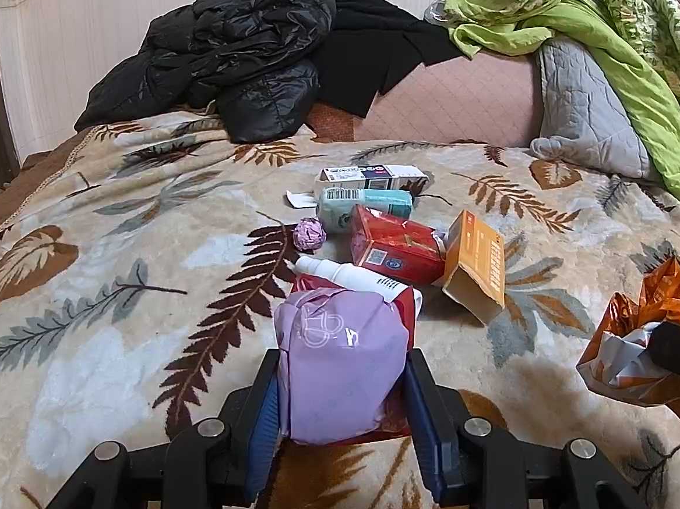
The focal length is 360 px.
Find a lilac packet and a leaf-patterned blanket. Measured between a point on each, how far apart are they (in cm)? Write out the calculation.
Lilac packet: pixel (341, 340), depth: about 10.1 cm
Leaf-patterned blanket: pixel (131, 287), depth: about 23.2 cm
Offset in the image plane: about 15.8 cm
Depth offset = 23.2 - 10.1 = 13.1 cm
Distance = sqrt(offset in the image plane^2 + depth offset^2) = sqrt(15.8^2 + 13.1^2) = 20.5 cm
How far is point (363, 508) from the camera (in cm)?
13.6
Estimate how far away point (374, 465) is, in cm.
15.6
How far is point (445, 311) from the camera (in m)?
0.252
